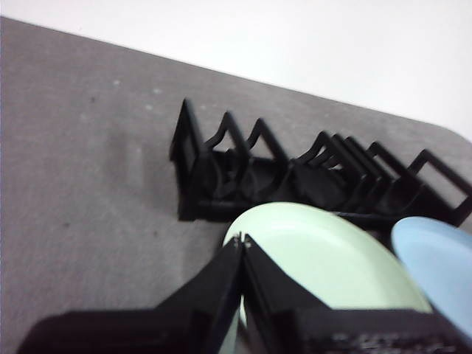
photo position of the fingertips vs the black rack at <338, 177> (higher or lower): lower
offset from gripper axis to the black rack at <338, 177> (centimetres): right: 12.1 / down: 7.7
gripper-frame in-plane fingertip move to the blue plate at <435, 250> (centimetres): right: 25.1 / down: 17.1
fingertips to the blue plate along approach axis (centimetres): 27.2
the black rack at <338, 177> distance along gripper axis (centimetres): 29.3
